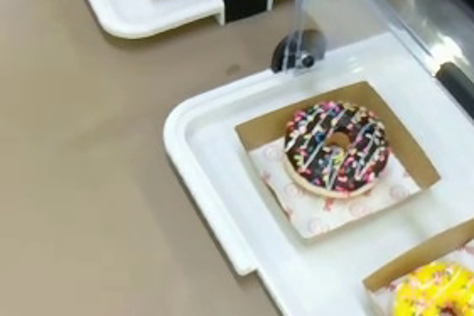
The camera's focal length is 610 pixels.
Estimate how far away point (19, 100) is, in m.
0.561
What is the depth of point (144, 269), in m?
0.490
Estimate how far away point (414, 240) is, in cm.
52.5
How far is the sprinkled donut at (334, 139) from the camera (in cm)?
53.4
